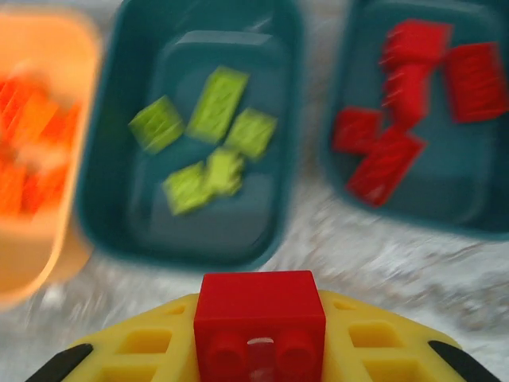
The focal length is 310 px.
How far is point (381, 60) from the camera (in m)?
0.296
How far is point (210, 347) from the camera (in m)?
0.067
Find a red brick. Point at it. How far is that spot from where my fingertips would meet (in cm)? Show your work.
Where the fingertips would meet: pixel (259, 309), depth ≈ 9.3 cm
Red brick: pixel (258, 306), depth ≈ 7.1 cm
Forward = object depth - fingertip depth = 7.1 - 9.3 = -2.2 cm
Right of the fingertips ≈ 0.0 cm
Down from the fingertips ≈ -0.9 cm
Total distance = sqrt(forward^2 + right^2 + down^2) = sqrt((-2.2)^2 + 0.0^2 + (-0.9)^2) = 2.4 cm
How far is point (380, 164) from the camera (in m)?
0.259
